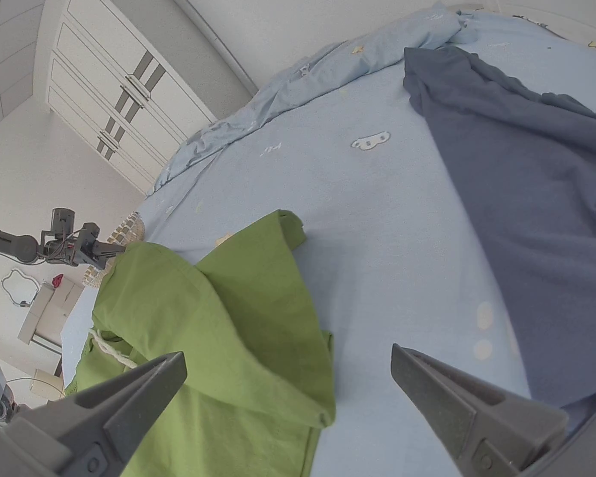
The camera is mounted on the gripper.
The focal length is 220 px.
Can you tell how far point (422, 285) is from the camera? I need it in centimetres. 13.2 centimetres
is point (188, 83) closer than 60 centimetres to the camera Nope
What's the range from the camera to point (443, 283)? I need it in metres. 0.125 metres
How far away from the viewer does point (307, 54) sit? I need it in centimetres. 122.9 centimetres
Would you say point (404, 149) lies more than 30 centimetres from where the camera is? Nope
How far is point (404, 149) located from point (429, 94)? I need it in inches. 4.2 inches
